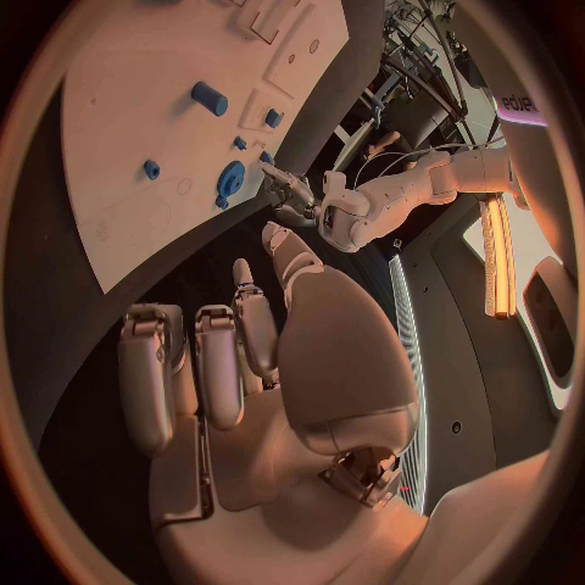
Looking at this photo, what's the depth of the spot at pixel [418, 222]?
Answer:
Approximately 2.198 m
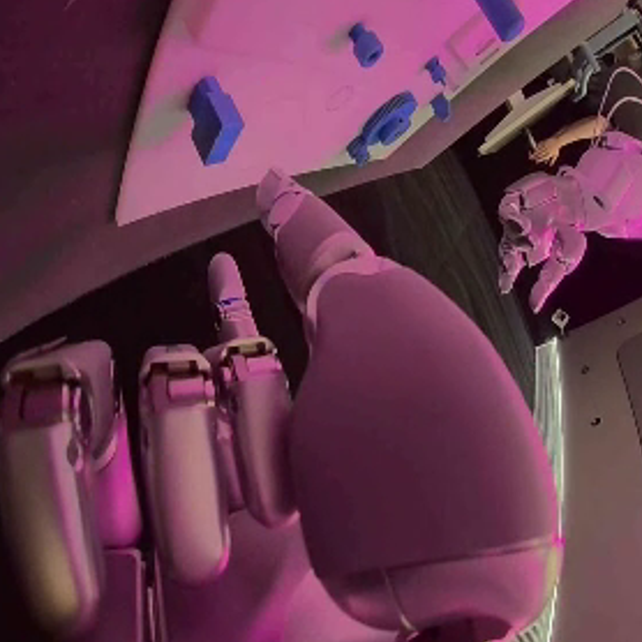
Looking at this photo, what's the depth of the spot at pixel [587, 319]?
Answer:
Approximately 2.216 m
